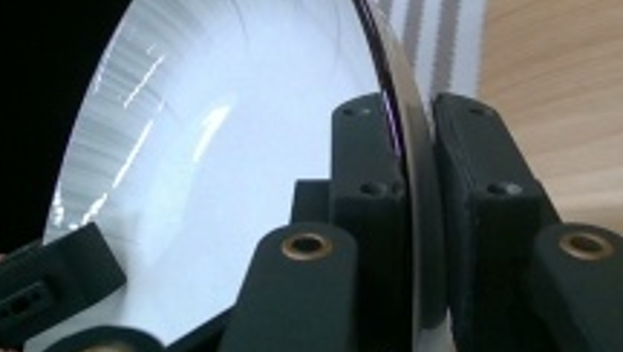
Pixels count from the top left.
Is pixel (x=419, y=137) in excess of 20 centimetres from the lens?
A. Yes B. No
B.

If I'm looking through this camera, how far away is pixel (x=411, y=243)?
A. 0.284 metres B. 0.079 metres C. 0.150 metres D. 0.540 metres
B.

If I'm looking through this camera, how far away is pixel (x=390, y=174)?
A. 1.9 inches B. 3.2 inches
B.

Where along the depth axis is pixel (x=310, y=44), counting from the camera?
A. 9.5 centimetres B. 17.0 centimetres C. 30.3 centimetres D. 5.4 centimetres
B.

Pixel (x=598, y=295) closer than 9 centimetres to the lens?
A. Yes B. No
A.

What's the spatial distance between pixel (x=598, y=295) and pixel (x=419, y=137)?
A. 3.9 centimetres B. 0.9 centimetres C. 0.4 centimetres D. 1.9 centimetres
A.

